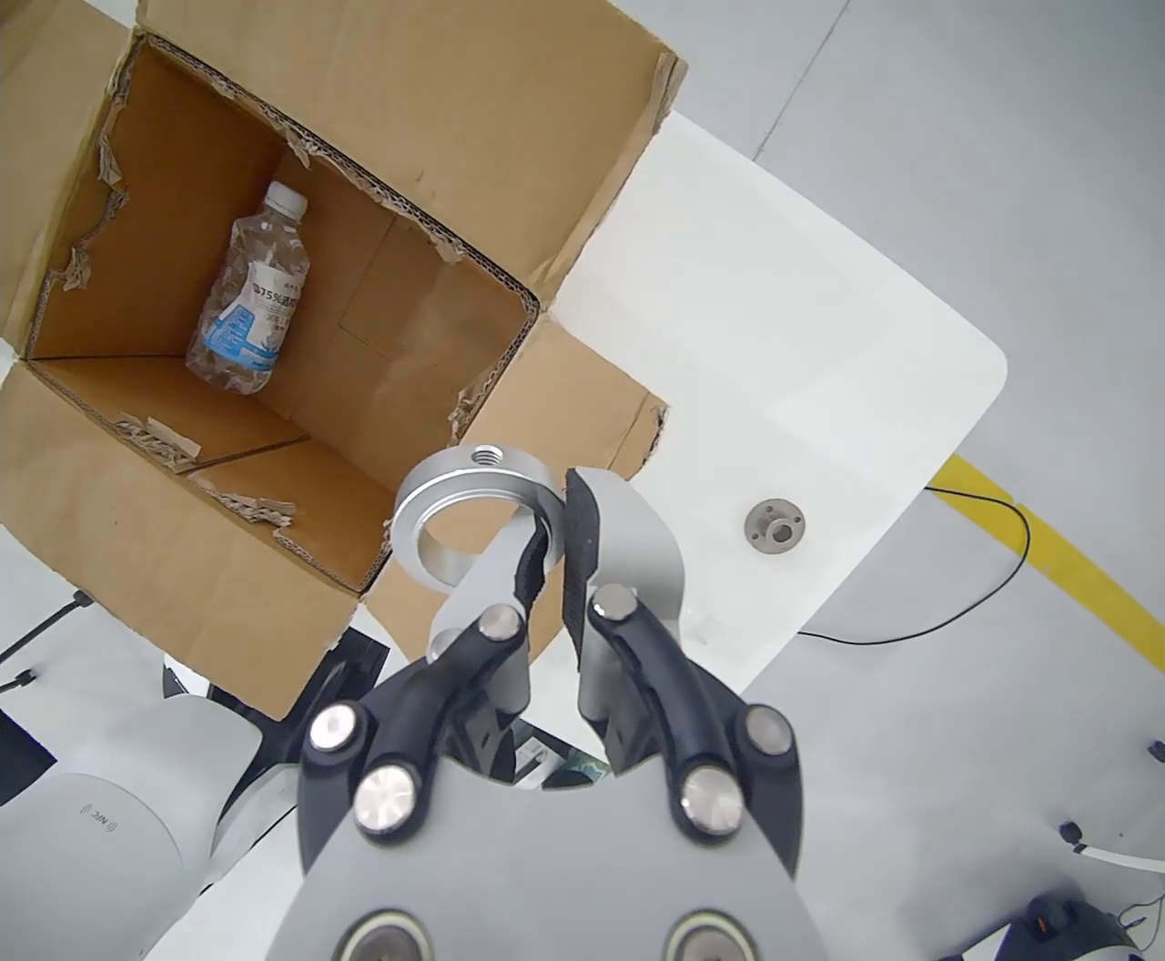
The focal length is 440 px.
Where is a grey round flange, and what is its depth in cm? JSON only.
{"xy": [467, 471], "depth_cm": 11.7}
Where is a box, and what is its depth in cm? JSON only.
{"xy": [459, 148], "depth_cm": 20.0}
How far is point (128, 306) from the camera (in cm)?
32.8
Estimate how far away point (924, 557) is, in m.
1.050
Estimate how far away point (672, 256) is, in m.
0.367
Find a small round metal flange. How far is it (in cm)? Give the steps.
Location: (774, 525)
Edge pixels: (744, 526), (805, 526)
Size in pixels = 805 - 744 = 61 px
Actual size ~ 5.7 cm
Depth = focal length * actual size / size in pixels = 440 * 5.7 / 61 = 41.1 cm
